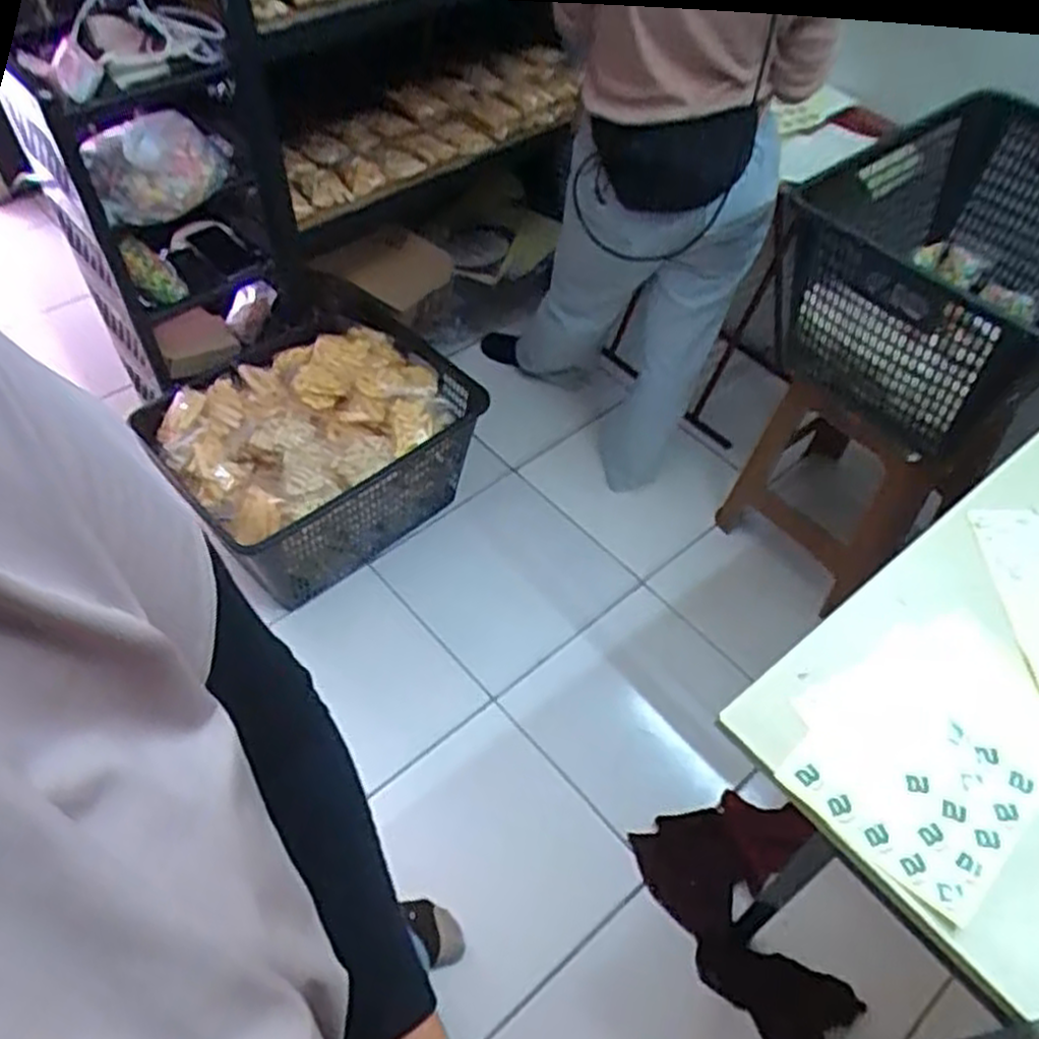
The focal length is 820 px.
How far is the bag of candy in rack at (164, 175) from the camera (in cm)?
120.8
